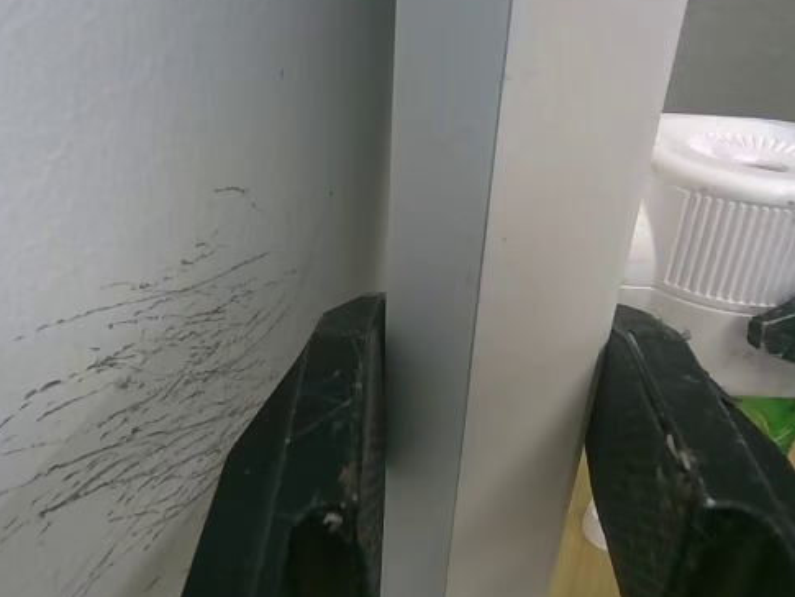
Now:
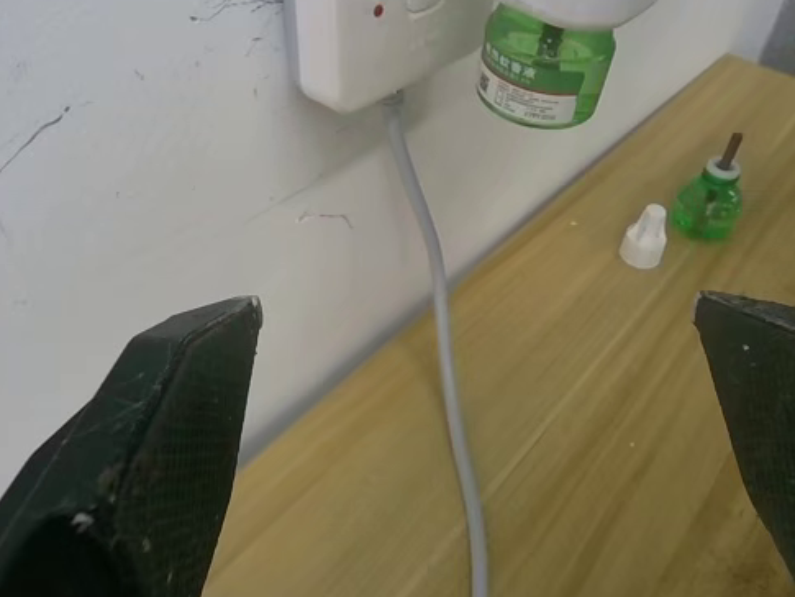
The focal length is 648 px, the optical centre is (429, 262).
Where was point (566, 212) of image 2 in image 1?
hidden
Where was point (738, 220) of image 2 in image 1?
hidden
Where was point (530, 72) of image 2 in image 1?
hidden
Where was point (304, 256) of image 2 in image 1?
out of view
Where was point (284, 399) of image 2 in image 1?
out of view
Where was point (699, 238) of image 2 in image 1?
hidden
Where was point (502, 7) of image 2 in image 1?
hidden
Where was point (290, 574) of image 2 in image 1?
out of view
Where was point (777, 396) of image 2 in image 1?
on the gripper
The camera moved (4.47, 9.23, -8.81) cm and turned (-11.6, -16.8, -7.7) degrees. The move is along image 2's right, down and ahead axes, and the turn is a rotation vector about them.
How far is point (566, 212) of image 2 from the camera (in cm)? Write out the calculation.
Same point in image 1: hidden, so can't triangulate
Estimated depth: about 45.1 cm
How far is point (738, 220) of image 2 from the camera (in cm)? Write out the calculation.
Same point in image 1: hidden, so can't triangulate
Estimated depth: about 45.4 cm
